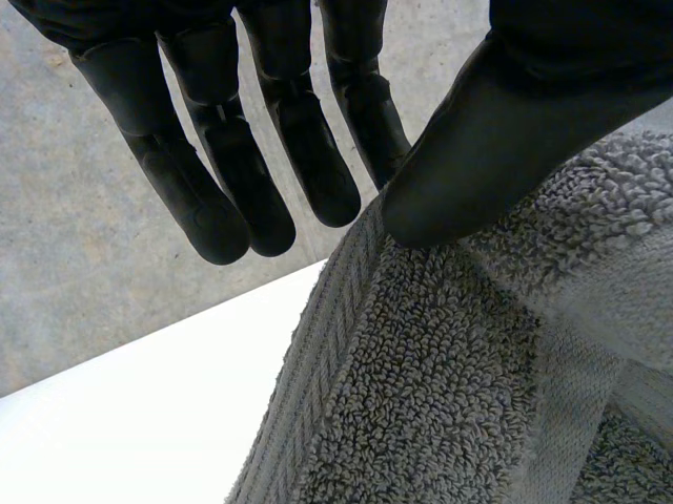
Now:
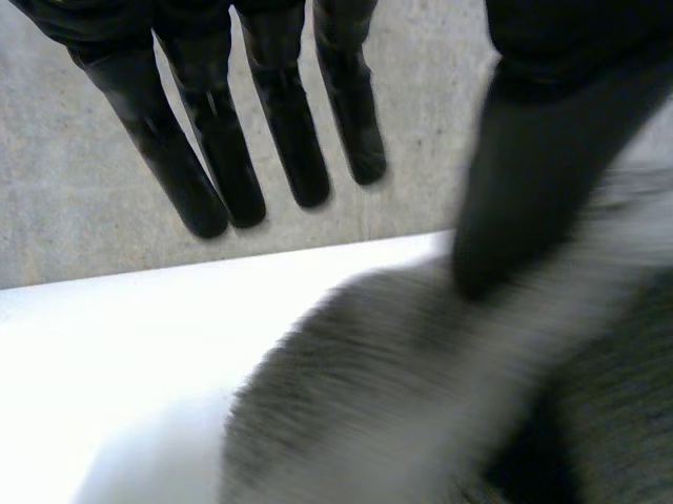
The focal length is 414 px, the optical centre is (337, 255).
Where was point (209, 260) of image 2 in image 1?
[177, 321]
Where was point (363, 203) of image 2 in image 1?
[302, 230]
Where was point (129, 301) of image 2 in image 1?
[111, 382]
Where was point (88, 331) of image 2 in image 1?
[78, 422]
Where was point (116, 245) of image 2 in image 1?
[88, 331]
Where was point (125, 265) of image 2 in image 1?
[101, 346]
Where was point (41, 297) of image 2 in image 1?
[31, 399]
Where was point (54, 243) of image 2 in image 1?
[30, 346]
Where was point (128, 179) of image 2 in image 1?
[82, 270]
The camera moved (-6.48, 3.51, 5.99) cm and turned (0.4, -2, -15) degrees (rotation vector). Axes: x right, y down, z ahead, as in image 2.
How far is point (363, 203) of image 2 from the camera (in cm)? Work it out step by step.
In image 1: (302, 230)
Lens distortion: small
Without the rotation = (302, 230) rotated by (-0.4, 2, 15) degrees = (324, 227)
Shift in x = 324 - 363 = -39 px
Pixels from centre = 324 - 337 = -13 px
Depth = (focal length * move right - pixels from centre * move ahead) / shift = (414 * (-6.48) - (-13) * 5.99) / (-39) = (-2682.72 - (-77.87)) / (-39) = -2604.85 / (-39) = 66.8 cm
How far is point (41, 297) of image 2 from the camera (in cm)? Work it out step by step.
In image 1: (31, 399)
Lens distortion: small
Without the rotation = (31, 399) rotated by (-0.4, 2, 15) degrees = (26, 318)
Shift in y = 318 - 297 = 21 px
Pixels from centre = 318 - 255 = 63 px
Depth = (focal length * move down - pixels from centre * move ahead) / shift = (414 * 3.51 - 63 * 5.99) / 21 = (1453.14 - 377.37) / 21 = 1075.77 / 21 = 51.2 cm
